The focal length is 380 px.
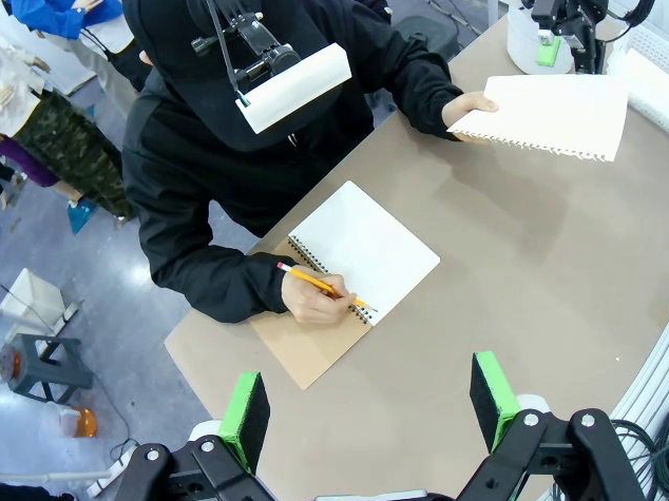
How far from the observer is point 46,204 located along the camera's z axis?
2291mm

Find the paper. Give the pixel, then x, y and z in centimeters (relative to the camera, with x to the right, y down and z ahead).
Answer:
(548, 114), at (25.4, -16.3, 38.7)

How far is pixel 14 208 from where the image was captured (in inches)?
97.17

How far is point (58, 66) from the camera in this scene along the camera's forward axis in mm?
2461

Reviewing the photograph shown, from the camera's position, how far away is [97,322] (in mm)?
1750

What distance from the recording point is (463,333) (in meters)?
0.502

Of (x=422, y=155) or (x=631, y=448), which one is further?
(x=422, y=155)

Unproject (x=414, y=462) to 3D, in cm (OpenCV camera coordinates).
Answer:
(10.8, 28.8, 45.6)

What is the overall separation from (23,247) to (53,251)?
19.81 inches

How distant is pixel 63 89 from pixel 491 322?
12.564 ft

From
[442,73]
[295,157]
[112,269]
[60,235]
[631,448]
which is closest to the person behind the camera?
[631,448]

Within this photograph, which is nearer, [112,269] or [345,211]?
[345,211]

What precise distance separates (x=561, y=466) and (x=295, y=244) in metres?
0.555

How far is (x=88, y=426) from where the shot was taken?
149.1cm

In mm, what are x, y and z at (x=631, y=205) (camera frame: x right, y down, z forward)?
(484, -76, 487)

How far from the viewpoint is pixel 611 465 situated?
62 mm

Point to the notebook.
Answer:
(351, 272)

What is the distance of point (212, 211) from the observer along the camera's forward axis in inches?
71.24

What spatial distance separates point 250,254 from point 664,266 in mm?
690
